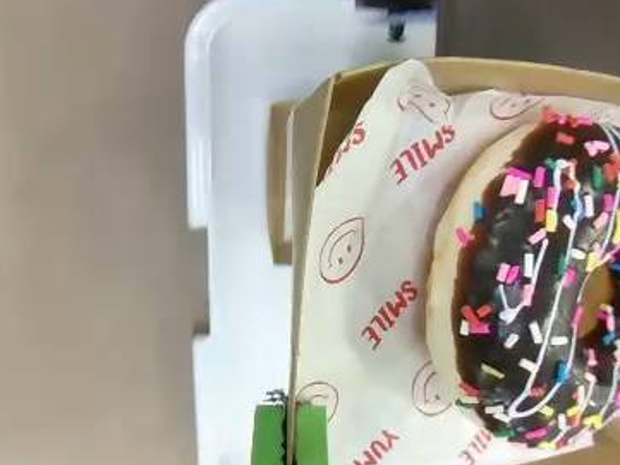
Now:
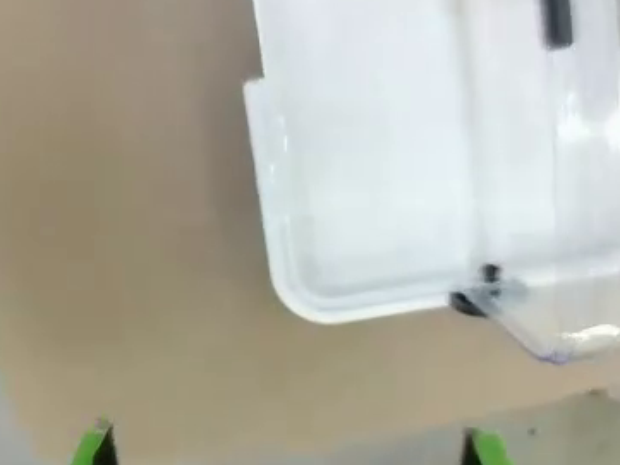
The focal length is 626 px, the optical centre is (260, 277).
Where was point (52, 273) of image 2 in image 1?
[29, 430]
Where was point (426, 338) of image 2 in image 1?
out of view
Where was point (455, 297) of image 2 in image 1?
out of view
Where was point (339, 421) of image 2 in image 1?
out of view
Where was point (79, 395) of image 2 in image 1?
out of view
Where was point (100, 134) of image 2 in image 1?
[73, 342]
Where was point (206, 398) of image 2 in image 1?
out of view
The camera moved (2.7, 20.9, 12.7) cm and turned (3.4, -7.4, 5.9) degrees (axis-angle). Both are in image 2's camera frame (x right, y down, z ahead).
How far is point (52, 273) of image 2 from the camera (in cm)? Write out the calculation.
Match in image 1: (29, 430)
Lens distortion: too large to triangulate
Depth: about 46.9 cm
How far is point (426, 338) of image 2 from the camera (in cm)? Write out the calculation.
Match in image 1: out of view, so can't triangulate
Depth: about 49.0 cm
